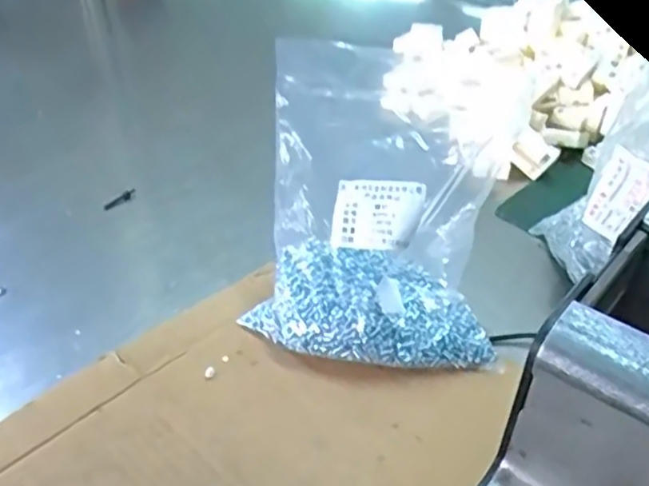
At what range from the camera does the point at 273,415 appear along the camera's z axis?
0.34 m

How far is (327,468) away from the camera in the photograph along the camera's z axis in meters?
0.31

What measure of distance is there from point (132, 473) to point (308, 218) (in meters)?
0.16

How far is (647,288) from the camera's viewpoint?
9.93 inches

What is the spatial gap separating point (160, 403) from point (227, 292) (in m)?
0.09

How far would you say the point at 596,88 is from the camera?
558 mm

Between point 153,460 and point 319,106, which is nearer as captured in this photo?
point 153,460

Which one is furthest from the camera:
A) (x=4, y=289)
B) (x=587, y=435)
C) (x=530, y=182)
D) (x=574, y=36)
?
(x=574, y=36)

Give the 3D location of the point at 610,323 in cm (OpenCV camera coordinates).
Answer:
(8.6, 2.4, 19.4)

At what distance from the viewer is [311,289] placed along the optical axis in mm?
364

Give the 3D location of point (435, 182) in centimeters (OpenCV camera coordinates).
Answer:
(6.4, -3.5, 37.0)

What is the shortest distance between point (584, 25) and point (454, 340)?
40.0 cm

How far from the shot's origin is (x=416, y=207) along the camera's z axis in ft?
1.15

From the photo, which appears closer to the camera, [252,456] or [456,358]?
[252,456]

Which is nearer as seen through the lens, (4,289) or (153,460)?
(153,460)

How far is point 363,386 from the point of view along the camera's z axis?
1.173 ft

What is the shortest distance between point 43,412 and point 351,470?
0.16m

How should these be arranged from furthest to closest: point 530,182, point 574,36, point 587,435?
point 574,36 → point 530,182 → point 587,435

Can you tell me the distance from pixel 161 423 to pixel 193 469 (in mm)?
33

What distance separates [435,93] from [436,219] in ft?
0.88

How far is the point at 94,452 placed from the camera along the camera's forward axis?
317mm

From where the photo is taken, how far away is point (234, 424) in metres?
0.33

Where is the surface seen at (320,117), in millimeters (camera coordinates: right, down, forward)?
(-3, -76, 388)
